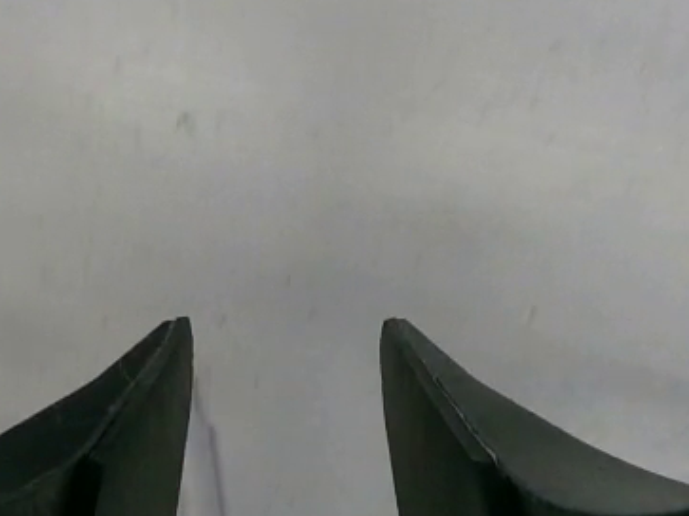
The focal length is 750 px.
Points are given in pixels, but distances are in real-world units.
How far does the spot at pixel [490, 226] sit from the spot at pixel [236, 192]? Roughly is fine. Tell me briefly.
My estimate is 8cm.

How far does the spot at pixel [390, 92] sit from the spot at pixel [243, 95]? Roughly is fine. Tell me briefly.
My estimate is 5cm.

How far does the spot at pixel [441, 42] sit from the spot at pixel [371, 302]? Roughly is fine. Tell me briefly.
My estimate is 9cm.

What's the depth to the spot at pixel [236, 192]? Roughly is fine. Tell me briefly.
I'd estimate 25cm.

Depth to the spot at pixel [441, 42], please. Roughly is fine. Tell me briefly.
The depth is 24cm.

Is it more than 10cm from the camera to the spot at pixel [490, 226]?
Yes.

Where along the depth axis is the spot at pixel [371, 302], counting from the camera? Roughly is fine. Tell me briefly.
The camera is 24cm from the spot at pixel [371, 302].

